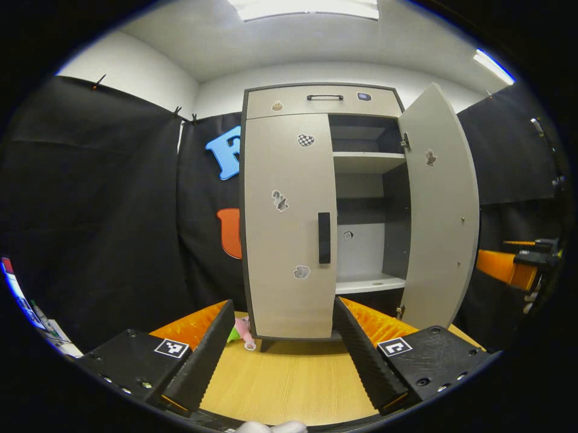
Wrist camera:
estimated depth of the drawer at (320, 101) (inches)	19.6
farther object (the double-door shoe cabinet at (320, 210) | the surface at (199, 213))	surface at (199, 213)
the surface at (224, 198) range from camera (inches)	40.5
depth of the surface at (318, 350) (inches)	23.4
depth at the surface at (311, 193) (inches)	20.0
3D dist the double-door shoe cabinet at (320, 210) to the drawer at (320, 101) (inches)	15.5
